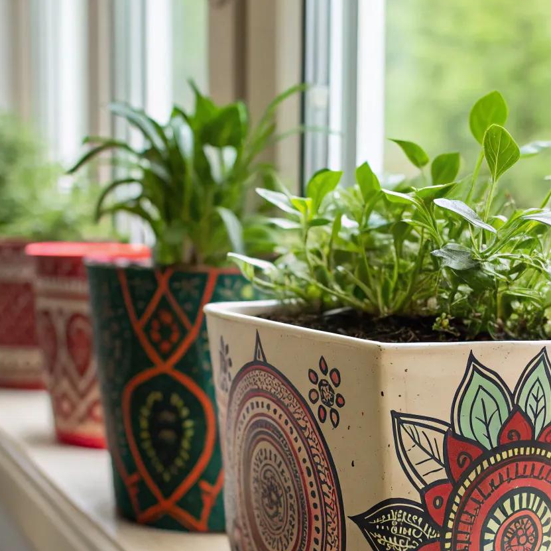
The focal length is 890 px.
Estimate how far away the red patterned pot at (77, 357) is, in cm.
88.8
